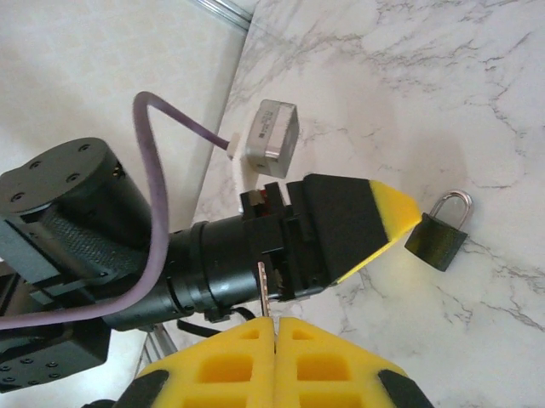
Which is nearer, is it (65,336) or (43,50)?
(65,336)

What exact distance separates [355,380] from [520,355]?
162 millimetres

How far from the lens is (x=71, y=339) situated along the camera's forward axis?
0.183 meters

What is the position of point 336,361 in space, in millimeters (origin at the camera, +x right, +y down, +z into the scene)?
(14, 33, 70)

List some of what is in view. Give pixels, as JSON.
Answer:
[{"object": "key", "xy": [263, 289]}]

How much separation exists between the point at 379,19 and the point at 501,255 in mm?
270

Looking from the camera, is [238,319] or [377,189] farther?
[238,319]

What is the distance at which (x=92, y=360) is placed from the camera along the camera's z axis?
7.81 inches

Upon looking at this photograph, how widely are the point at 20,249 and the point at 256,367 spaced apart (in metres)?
0.148

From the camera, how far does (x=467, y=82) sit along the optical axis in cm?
23.7

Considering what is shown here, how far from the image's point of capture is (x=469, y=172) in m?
0.219

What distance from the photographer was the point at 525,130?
0.197 meters

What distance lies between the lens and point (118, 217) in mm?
163

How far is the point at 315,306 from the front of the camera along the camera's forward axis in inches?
12.13

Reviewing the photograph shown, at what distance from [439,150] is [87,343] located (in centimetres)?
26.4

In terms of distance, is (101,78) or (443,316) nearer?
(443,316)

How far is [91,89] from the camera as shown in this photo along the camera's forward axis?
64.3cm

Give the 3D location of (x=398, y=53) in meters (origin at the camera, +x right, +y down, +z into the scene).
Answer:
(0.116, -0.142, 0.306)
